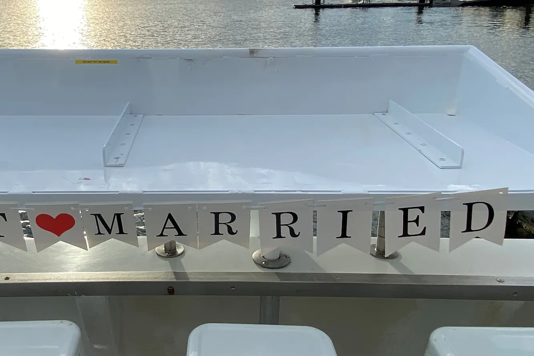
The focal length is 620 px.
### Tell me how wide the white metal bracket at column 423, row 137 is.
0.07 m

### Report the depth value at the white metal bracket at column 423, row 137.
1.59 m

